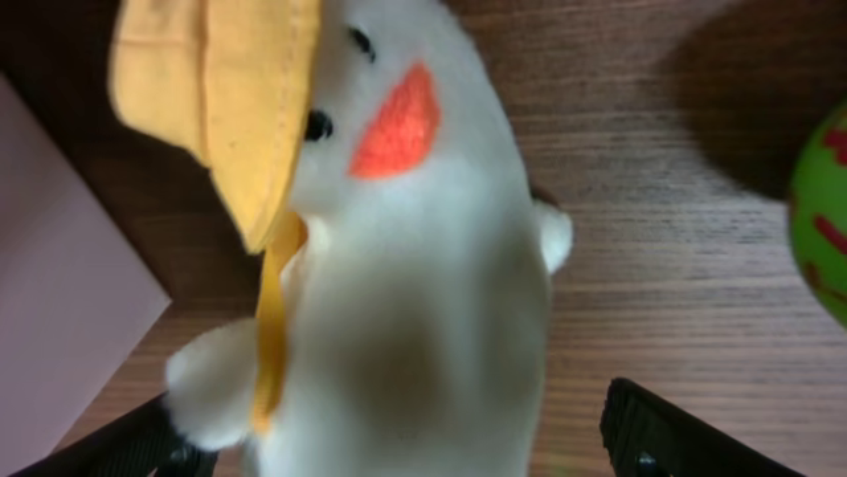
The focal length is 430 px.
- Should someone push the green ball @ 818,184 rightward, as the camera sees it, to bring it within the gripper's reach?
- No.
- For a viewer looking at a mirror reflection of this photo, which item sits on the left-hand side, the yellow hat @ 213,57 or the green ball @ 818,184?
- The green ball.
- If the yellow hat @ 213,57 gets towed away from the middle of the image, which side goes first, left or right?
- Left.
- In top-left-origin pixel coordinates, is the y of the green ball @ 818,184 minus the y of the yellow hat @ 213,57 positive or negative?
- Positive.
